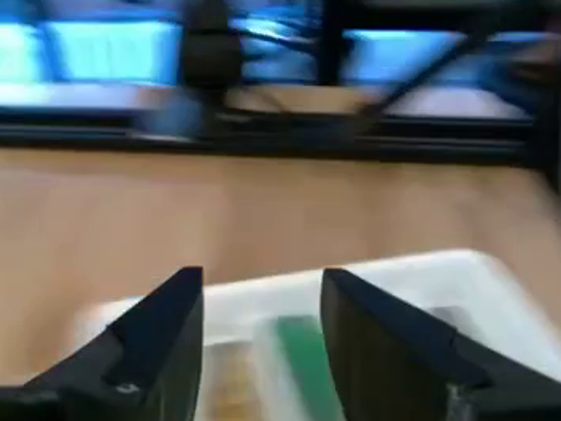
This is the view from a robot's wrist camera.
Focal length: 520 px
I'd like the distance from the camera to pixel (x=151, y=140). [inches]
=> Close to 22.5 inches.
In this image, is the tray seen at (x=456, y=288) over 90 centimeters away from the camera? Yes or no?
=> No
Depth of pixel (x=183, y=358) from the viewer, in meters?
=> Depth: 0.071 meters.
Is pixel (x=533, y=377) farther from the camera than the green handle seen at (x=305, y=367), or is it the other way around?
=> The green handle seen at (x=305, y=367).
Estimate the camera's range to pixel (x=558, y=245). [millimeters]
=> Somewhere near 485 millimeters.
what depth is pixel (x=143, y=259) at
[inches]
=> It's about 17.4 inches away.
